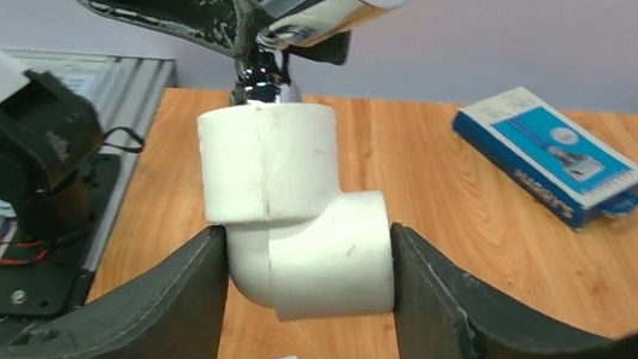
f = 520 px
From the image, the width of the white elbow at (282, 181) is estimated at 0.046 m.
